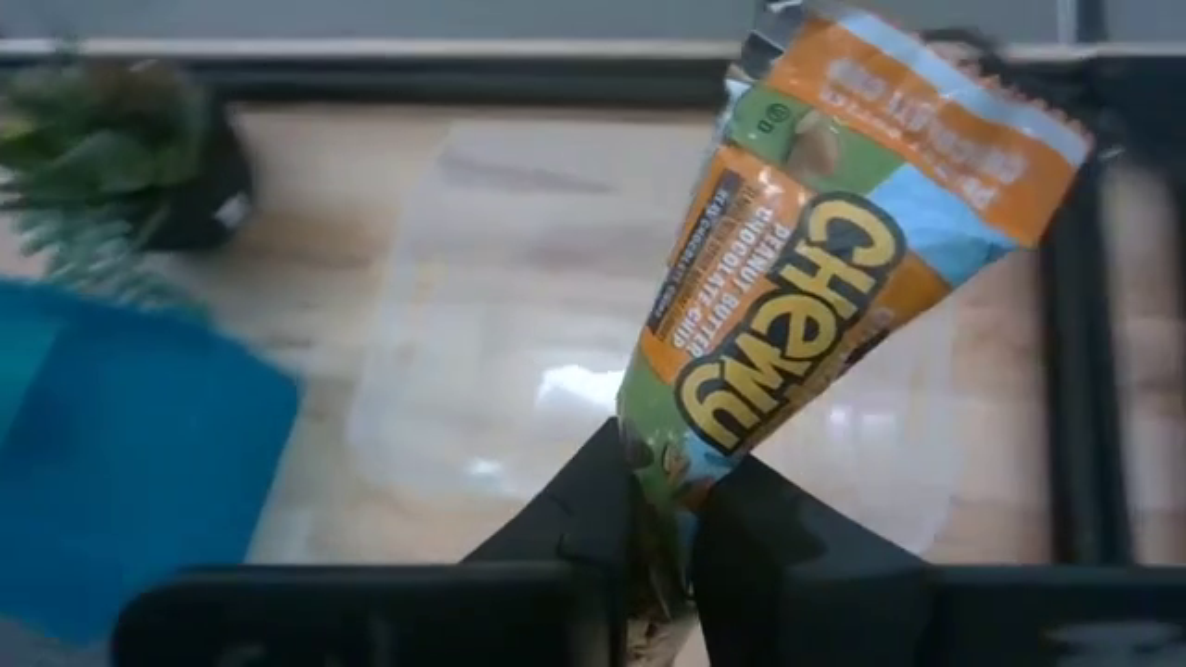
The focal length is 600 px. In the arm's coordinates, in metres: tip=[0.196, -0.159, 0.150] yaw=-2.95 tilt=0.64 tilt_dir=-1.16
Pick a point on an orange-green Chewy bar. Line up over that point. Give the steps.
Orange-green Chewy bar: at (816, 278)
Going straight down, the gripper lands at: (653, 439)
Gap right in the image ≈ 0.022 m
Gap up in the image ≈ 0.013 m
Image right, in the arm's axes = (cos(yaw), sin(yaw)) = (cos(-2.95), sin(-2.95)) = (-0.982, -0.190)
Image up, in the arm's axes = (-sin(yaw), cos(yaw)) = (0.190, -0.982)
Move = gap right * image right + gap up * image up = 0.022 * (-0.982, -0.190) + 0.013 * (0.190, -0.982) = (-0.019, -0.017) m
New position = tip + move = (0.196, -0.159) + (-0.019, -0.017) = (0.177, -0.176) m
Distance to move = sqrt((-0.019)^2 + (-0.017)^2) = 0.025 m
Lined up before moving (within 0.02 m)? 0.025 >= 0.02, so no
